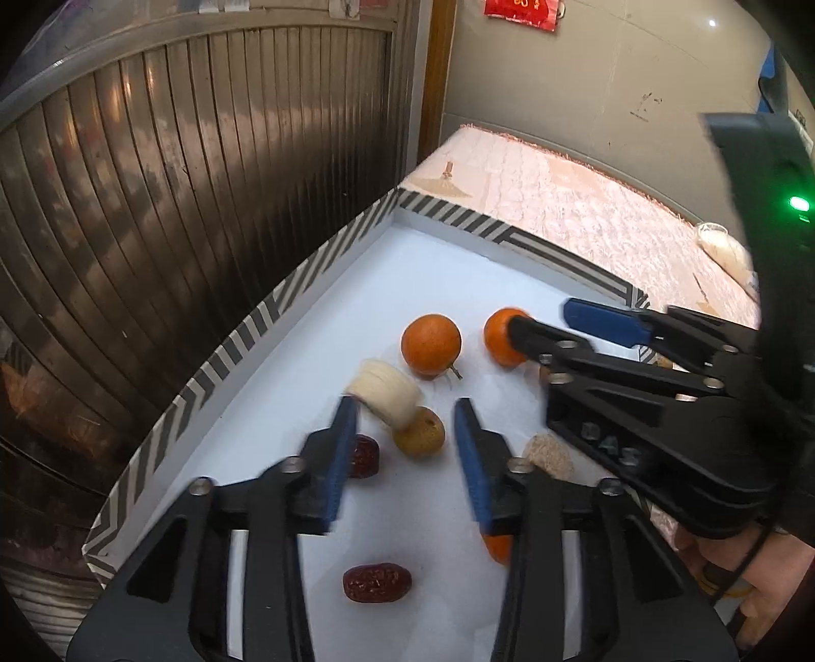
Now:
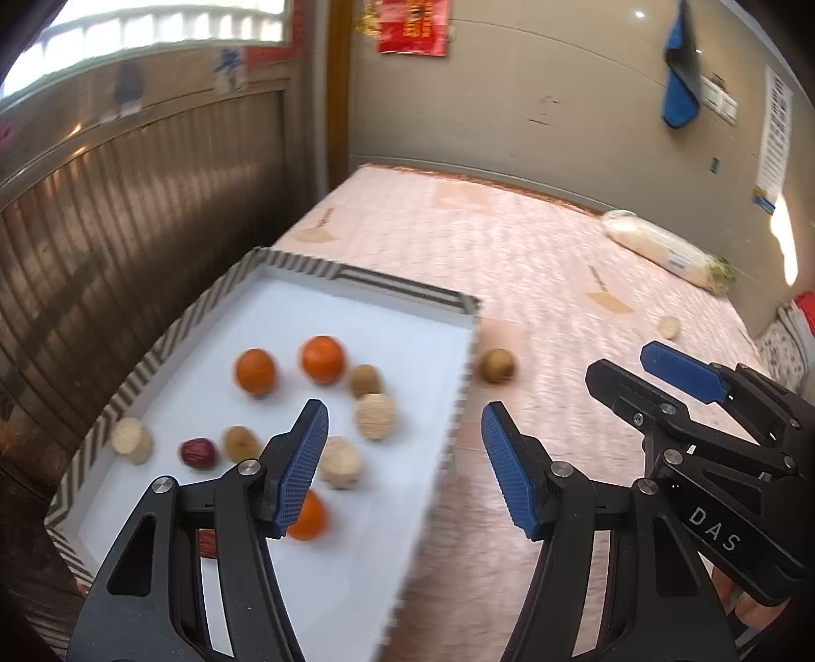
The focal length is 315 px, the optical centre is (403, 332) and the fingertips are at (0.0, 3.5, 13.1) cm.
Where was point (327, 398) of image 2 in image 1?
[510, 387]
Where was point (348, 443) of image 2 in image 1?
[555, 443]
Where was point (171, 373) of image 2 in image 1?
[282, 335]
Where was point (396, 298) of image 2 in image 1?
[562, 275]
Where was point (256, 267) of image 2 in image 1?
[393, 210]
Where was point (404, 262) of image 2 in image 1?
[547, 236]
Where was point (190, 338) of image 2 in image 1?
[313, 290]
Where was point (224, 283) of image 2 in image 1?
[362, 223]
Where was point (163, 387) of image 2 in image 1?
[269, 354]
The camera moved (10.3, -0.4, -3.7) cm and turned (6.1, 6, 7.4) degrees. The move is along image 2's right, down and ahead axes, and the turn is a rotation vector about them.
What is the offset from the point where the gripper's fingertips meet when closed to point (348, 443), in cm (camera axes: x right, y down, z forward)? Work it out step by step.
Match in image 1: (555, 443)
Lens distortion: too large to triangulate
Depth by eye ≈ 17.4 cm
Right of the camera ≈ -3.2 cm
Down from the camera ≈ 6.5 cm
Offset = (right, down, depth) - fingertips = (-3.2, 6.5, 17.4) - (0.0, 3.5, 13.1) = (-3.2, 3.0, 4.3) cm
Between the fingers? no
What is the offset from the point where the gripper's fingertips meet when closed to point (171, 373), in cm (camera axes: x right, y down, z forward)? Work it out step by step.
Match in image 1: (282, 335)
Lens distortion: too large to triangulate
Depth by eye ≈ 20.5 cm
Right of the camera ≈ -19.0 cm
Down from the camera ≈ 3.3 cm
Offset = (right, down, depth) - fingertips = (-19.0, 3.3, 20.5) - (0.0, 3.5, 13.1) = (-19.0, -0.2, 7.4) cm
Between the fingers? no
